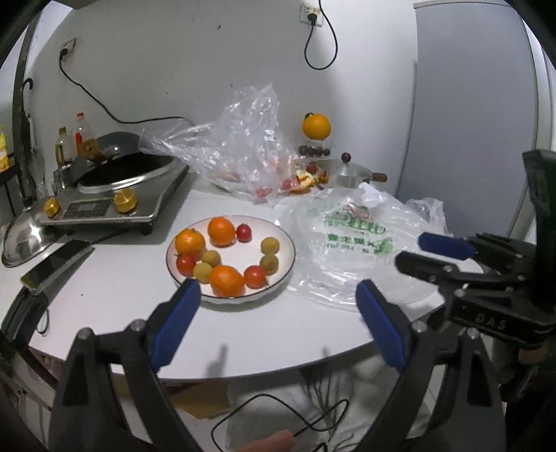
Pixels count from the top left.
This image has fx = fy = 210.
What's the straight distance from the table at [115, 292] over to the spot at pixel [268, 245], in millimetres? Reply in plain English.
Between the table at [115, 292] and the spot at pixel [268, 245], the distance is 239 millimetres.
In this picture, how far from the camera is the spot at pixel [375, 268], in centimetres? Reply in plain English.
From the viewpoint of this photo, the spot at pixel [375, 268] is 30.5 centimetres away.
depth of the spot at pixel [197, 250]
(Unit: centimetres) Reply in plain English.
In camera coordinates, the spot at pixel [197, 250] has a depth of 27.4 centimetres.
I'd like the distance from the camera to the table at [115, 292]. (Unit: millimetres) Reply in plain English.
From the lens, the table at [115, 292] is about 223 millimetres away.
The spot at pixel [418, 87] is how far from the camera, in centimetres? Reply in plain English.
The range from the camera to the spot at pixel [418, 87] is 52.2 centimetres.
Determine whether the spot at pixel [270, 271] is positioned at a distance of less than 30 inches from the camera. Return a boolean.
True
